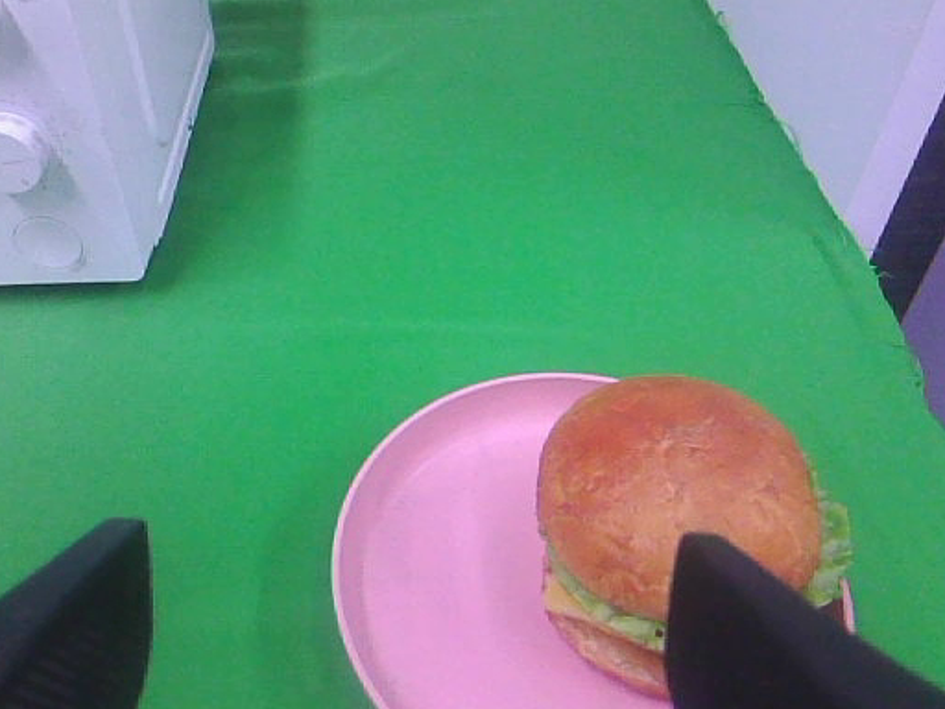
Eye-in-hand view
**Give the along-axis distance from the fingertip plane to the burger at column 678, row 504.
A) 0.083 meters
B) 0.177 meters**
B) 0.177 meters

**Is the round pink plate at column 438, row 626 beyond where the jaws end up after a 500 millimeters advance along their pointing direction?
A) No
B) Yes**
A) No

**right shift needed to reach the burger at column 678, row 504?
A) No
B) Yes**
B) Yes

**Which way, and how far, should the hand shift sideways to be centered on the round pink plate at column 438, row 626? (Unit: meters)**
right 0.012 meters

